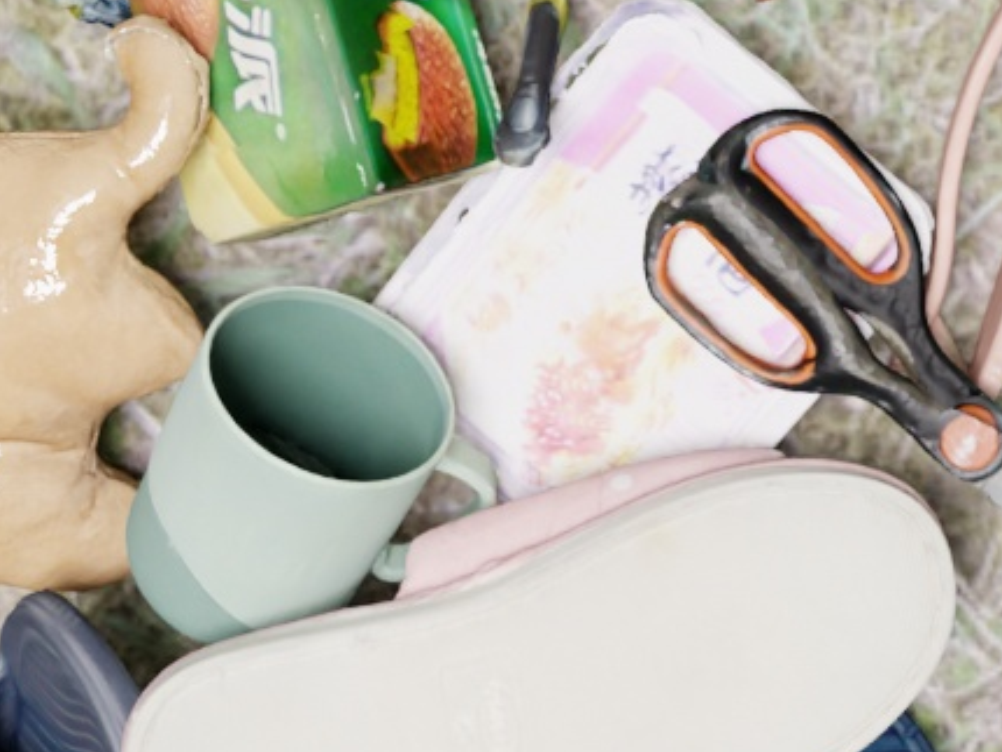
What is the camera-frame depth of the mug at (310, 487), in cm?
71.1
